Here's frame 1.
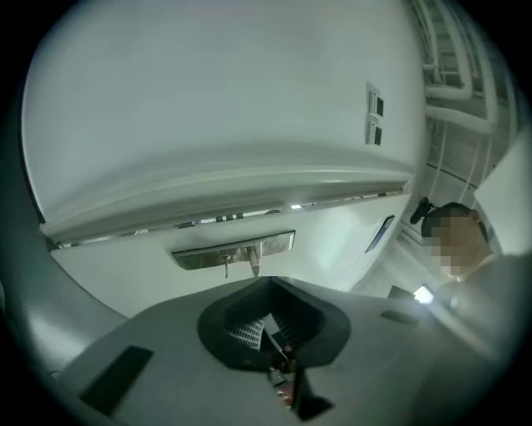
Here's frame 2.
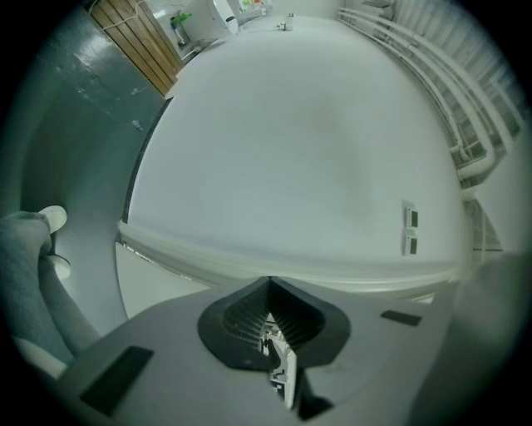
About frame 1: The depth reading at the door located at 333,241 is 48.6 cm.
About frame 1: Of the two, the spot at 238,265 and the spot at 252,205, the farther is the spot at 238,265.
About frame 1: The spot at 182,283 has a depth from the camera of 37.8 cm.
